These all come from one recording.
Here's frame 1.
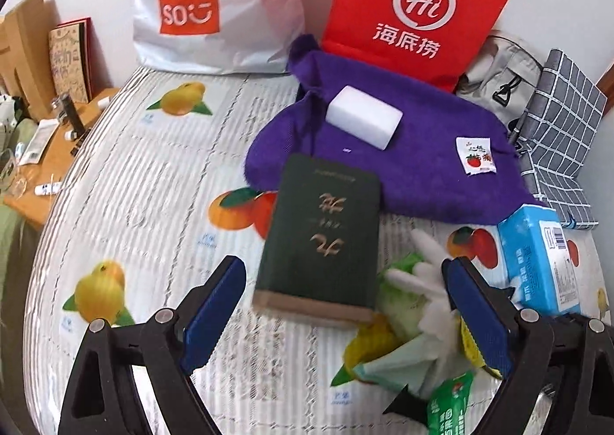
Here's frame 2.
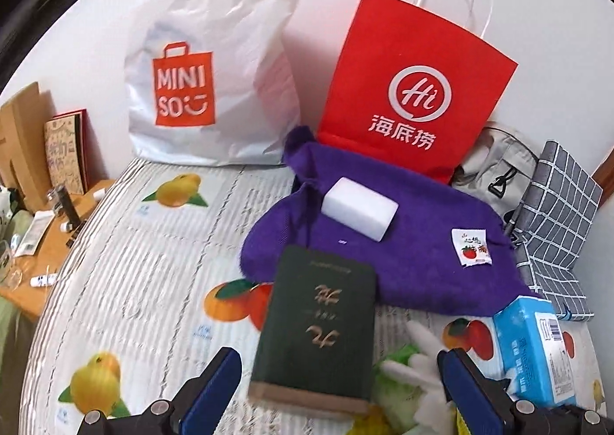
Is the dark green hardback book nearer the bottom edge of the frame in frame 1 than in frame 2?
no

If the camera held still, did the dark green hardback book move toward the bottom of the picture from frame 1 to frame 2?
yes

